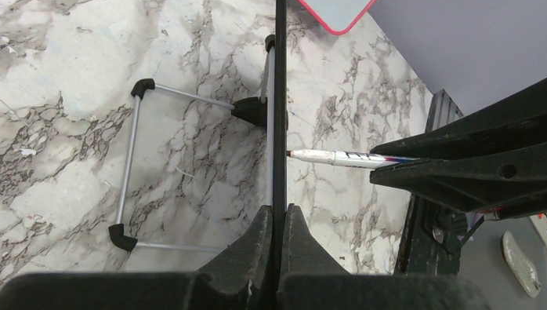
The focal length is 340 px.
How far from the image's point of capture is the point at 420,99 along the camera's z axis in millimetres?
706

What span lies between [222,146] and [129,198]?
0.110 metres

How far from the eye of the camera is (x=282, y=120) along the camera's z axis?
0.150m

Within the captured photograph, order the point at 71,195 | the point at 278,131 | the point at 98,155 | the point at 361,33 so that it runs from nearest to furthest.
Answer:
the point at 278,131
the point at 71,195
the point at 98,155
the point at 361,33

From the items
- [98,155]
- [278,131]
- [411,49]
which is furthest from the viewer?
[411,49]

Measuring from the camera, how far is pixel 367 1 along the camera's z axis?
517 mm

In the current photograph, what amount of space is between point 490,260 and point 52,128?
744 millimetres

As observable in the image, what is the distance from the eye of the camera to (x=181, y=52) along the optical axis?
0.378m

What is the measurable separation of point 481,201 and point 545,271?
0.838 meters

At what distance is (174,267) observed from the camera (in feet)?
0.950

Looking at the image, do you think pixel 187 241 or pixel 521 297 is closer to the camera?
pixel 187 241

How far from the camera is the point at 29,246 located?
0.785ft

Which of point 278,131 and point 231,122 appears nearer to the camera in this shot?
point 278,131

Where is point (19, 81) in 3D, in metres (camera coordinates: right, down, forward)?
(-0.195, -0.056, 0.276)

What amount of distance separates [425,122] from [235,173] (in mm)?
492

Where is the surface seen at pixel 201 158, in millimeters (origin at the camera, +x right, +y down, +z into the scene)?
(-71, 4, 343)

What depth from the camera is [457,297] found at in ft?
0.101

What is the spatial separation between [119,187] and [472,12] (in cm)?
71.7

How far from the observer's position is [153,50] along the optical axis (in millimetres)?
358

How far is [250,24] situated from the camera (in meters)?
0.465

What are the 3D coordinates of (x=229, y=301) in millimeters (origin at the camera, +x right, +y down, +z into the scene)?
(-6, 19, 44)

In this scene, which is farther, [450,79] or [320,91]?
[450,79]

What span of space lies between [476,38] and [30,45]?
0.753 m
